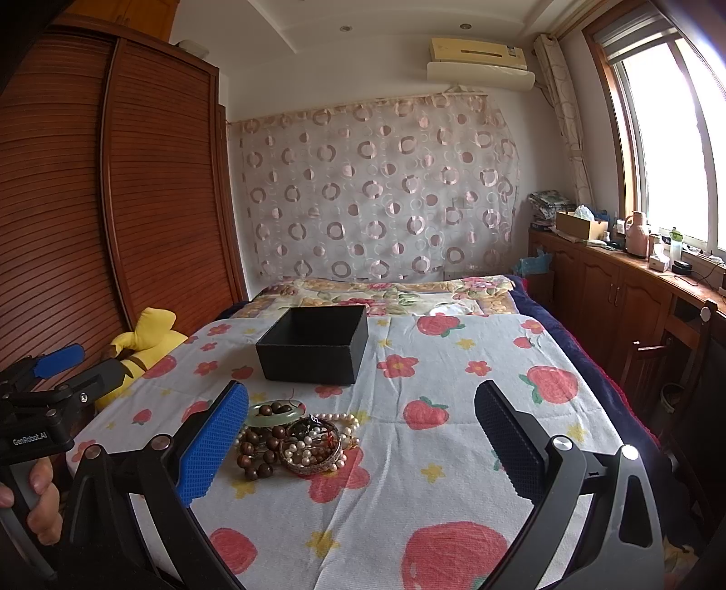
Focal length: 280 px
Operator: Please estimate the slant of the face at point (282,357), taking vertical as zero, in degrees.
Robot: 1 degree.
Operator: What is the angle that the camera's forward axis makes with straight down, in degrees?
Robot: 70 degrees.
